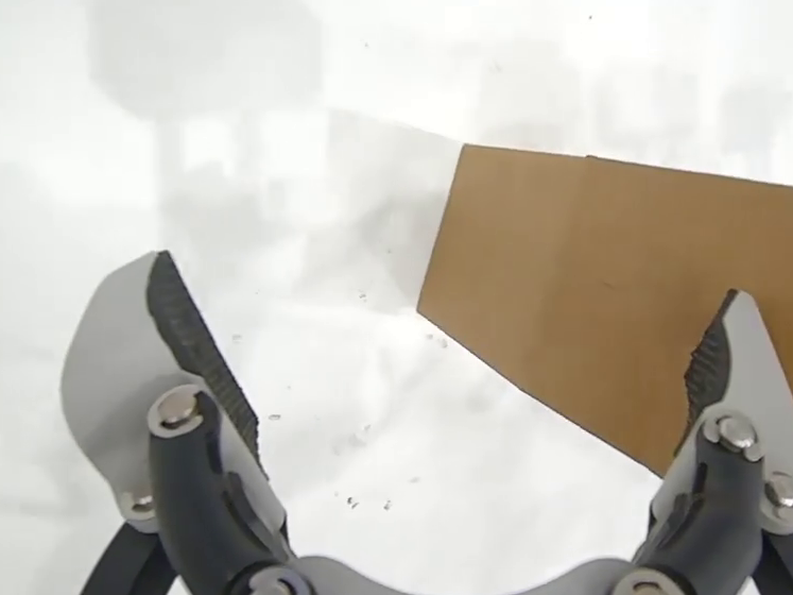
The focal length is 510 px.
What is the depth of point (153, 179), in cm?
16.7
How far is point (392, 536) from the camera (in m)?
0.262
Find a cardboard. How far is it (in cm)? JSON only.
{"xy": [580, 274], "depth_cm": 15.9}
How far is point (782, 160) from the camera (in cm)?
34.7
